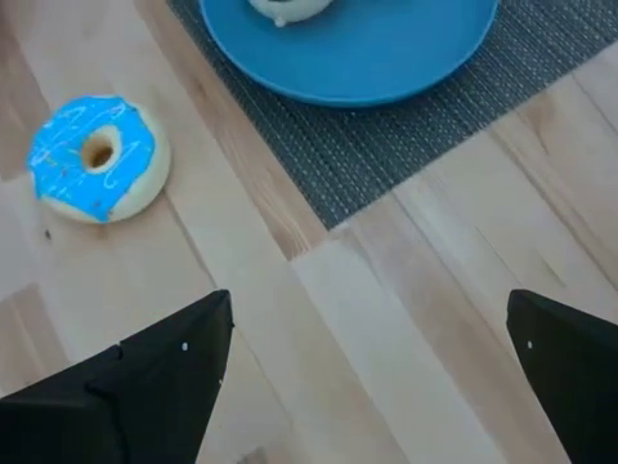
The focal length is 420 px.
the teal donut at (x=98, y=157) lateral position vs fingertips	15.5 centimetres left.
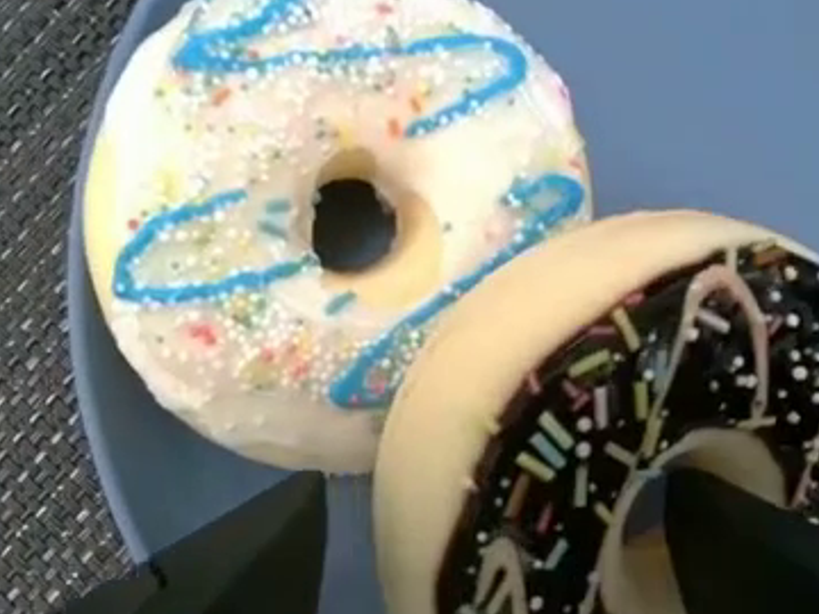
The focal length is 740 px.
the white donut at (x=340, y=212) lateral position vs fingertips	2.6 centimetres left.
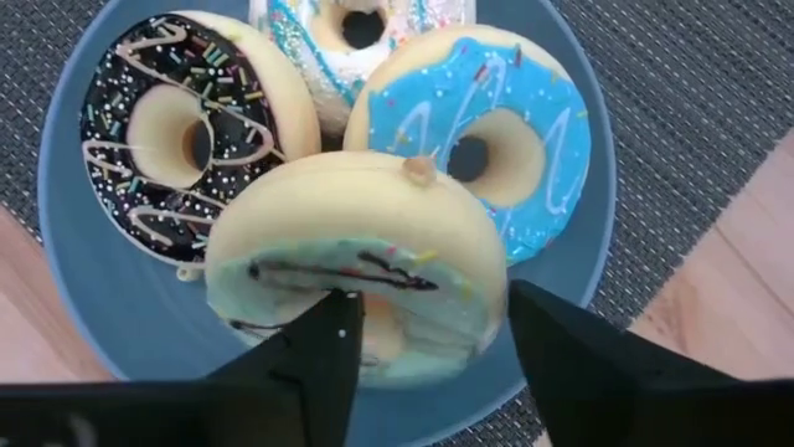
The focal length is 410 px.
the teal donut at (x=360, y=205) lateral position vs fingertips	1.9 centimetres left.
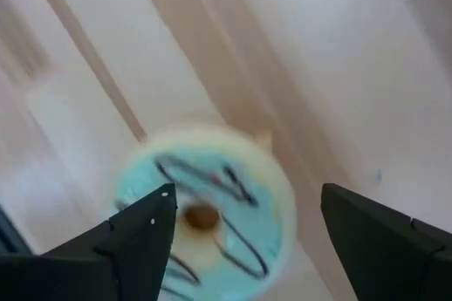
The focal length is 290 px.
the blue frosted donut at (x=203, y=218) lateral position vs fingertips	1.8 centimetres left.
